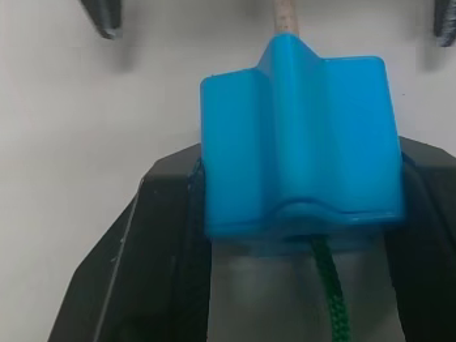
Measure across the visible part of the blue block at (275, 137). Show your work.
Physical span ≈ 3.1 cm
Edges: (201, 141), (396, 132)
Span in the image = sqrt((396 - 201)^2 + (141 - 132)^2) = 195 px
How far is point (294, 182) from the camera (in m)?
0.07
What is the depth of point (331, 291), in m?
0.09
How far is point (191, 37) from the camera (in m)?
0.12
